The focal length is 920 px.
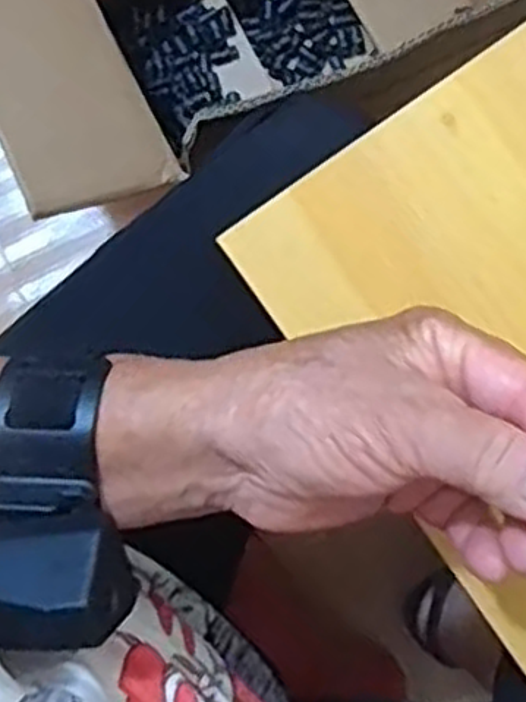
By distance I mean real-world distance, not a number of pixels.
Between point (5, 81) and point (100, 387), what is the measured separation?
402 mm

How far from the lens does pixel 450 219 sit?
391 millimetres

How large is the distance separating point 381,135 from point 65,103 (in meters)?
0.343

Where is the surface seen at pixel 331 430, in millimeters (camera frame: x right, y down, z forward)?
(21, 22, 282)

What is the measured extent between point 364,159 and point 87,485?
0.177 meters

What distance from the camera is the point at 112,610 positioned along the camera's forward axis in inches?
11.42

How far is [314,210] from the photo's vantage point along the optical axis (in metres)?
0.390

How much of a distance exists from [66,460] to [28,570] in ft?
0.119

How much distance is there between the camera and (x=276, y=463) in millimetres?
290

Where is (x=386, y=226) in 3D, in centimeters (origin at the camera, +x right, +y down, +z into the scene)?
(5.3, -5.4, 39.1)

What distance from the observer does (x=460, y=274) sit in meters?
0.388

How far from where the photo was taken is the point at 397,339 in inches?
11.66

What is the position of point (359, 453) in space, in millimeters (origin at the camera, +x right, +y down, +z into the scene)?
(29, 28, 280)

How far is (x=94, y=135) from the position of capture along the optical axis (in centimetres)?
66.3

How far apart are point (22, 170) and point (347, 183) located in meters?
0.318

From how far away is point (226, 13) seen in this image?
86.8 centimetres

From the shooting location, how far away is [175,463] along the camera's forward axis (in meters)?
0.305
